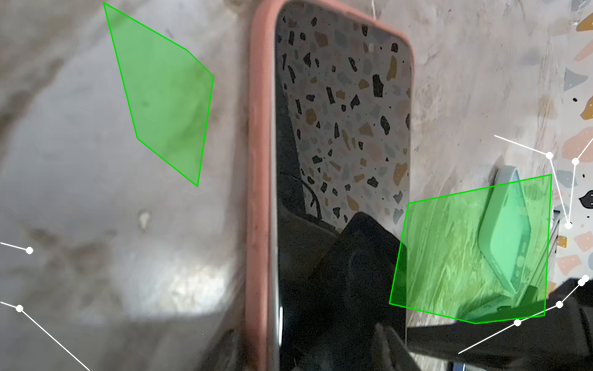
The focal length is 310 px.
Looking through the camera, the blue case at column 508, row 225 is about 29.9 centimetres away.
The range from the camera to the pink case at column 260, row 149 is 8.6 centimetres.
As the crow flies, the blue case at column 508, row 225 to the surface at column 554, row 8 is 24.8 centimetres.
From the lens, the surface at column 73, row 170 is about 6.6 centimetres away.
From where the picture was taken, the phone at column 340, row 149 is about 10.9 centimetres away.
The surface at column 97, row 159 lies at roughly 6.8 centimetres from the camera.
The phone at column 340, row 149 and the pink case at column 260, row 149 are 3.4 centimetres apart.
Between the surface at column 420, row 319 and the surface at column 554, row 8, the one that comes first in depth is the surface at column 420, row 319.
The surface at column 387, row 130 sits 11.7 centimetres from the camera.
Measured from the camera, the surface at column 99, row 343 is 7.4 centimetres away.
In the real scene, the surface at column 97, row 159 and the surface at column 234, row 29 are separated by 4.6 centimetres, point to point.
